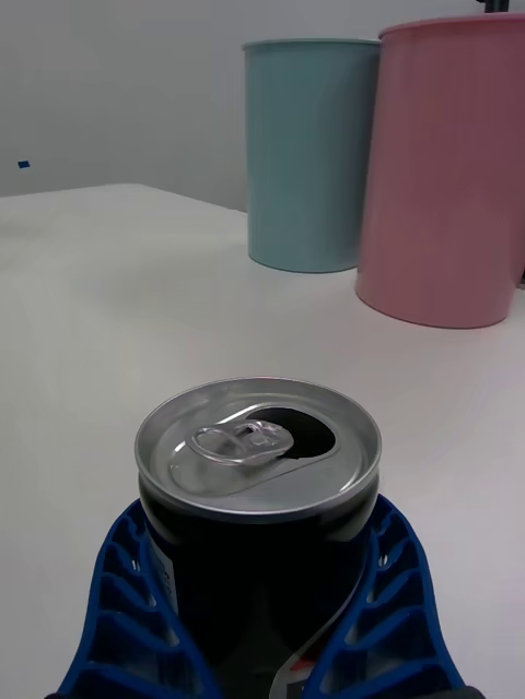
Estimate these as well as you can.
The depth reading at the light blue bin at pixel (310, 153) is 424 mm.
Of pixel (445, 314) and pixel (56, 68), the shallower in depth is pixel (445, 314).
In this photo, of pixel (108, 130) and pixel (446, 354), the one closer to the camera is pixel (446, 354).
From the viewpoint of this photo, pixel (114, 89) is 1353 mm away.
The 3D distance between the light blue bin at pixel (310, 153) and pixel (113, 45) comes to 1257 mm.
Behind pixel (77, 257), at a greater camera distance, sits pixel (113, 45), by 772 mm.
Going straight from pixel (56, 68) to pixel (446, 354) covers 1421 mm.
